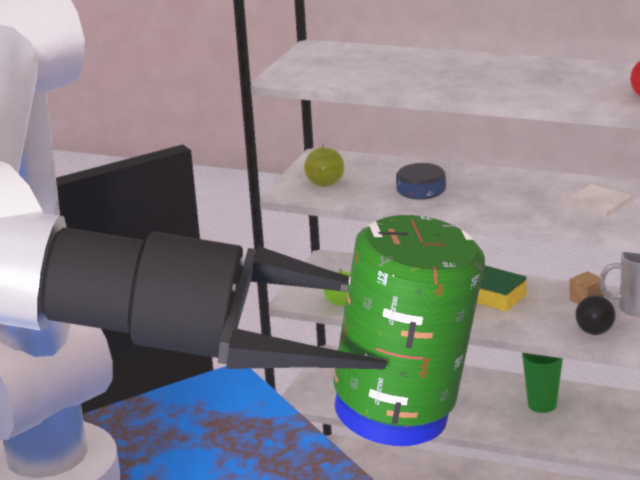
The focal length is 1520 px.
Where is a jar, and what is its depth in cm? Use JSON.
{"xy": [407, 327], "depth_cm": 89.7}
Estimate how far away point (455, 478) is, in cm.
293.1
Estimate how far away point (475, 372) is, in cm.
287.6
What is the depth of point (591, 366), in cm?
330.1
